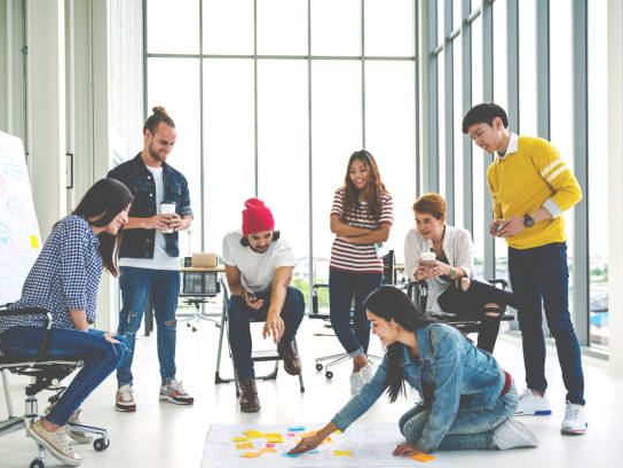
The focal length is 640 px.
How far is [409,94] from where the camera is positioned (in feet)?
30.1

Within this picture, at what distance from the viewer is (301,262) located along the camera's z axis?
866 centimetres

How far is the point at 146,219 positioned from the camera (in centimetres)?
315

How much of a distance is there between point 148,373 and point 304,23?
6.09 meters

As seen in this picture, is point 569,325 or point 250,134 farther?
point 250,134

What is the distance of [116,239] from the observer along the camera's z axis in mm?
2496

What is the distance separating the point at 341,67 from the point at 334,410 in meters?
6.59

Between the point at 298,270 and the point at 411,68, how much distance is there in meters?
3.31

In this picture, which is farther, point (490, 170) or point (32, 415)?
point (490, 170)

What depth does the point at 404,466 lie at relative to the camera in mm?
2227

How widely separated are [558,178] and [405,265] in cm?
113

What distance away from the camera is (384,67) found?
29.6 ft

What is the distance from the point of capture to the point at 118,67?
6634 mm

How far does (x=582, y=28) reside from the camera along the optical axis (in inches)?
206

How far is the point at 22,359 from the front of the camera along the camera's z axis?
217 cm

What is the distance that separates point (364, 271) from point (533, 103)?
3.41 meters

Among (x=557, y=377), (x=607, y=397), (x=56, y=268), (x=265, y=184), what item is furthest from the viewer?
(x=265, y=184)

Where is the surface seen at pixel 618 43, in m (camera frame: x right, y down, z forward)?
(2.07, -1.28, 4.33)

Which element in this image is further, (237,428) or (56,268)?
(237,428)

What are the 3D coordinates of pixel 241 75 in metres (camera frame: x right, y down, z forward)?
(-0.96, -2.16, 8.67)

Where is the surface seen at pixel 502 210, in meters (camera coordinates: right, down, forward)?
(0.93, -0.11, 3.13)

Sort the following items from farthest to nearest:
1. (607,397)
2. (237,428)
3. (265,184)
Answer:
(265,184) → (607,397) → (237,428)

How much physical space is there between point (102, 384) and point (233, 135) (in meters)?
5.25
